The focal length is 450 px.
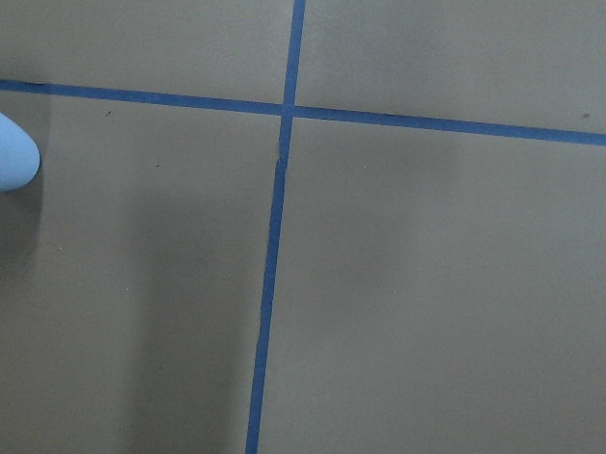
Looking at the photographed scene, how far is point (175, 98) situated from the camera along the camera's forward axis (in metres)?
0.398

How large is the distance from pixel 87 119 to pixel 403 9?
300mm

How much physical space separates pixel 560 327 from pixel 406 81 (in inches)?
9.94

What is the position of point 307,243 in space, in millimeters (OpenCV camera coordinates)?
(4, 14, 392)

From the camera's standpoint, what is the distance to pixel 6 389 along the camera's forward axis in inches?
15.45

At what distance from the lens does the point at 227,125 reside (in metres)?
0.396

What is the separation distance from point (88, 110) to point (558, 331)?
45.7 cm

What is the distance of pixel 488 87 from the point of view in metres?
0.394

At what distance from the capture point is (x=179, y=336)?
1.284 feet

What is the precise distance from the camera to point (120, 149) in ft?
1.303

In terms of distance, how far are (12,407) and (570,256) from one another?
507 mm

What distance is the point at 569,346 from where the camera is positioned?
1.264 ft

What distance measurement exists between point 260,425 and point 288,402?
31 millimetres

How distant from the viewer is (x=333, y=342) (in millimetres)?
389

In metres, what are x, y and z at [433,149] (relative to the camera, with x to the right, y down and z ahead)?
(0.115, -0.068, 0.393)

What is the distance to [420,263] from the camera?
0.390 m

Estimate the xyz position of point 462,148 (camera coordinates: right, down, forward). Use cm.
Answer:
(14.0, -6.9, 39.2)

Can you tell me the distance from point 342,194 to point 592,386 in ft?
0.893
